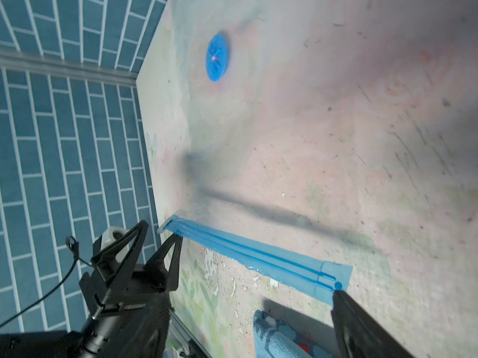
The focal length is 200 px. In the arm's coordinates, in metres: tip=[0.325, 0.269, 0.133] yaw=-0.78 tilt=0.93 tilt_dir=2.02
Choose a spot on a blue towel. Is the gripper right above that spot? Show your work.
Blue towel: pixel (279, 342)
Spot straight below the gripper: (360, 234)
Offset right in the image ≈ -0.056 m
Offset up in the image ≈ -0.127 m
Image right, in the arm's axes = (cos(yaw), sin(yaw)) = (cos(-0.78), sin(-0.78)) = (0.711, -0.703)
Image up, in the arm's axes = (-sin(yaw), cos(yaw)) = (0.703, 0.711)
Move = offset right × image right + offset up × image up = -0.056 × (0.711, -0.703) + (-0.127) × (0.703, 0.711) = (-0.129, -0.051) m
Target = tip + move = (0.325, 0.269) + (-0.129, -0.051) = (0.196, 0.218) m
Distance to move = √((-0.129)² + (-0.051)²) = 0.139 m
Lined up (within 0.02 m)? 0.139 ≥ 0.02, so no
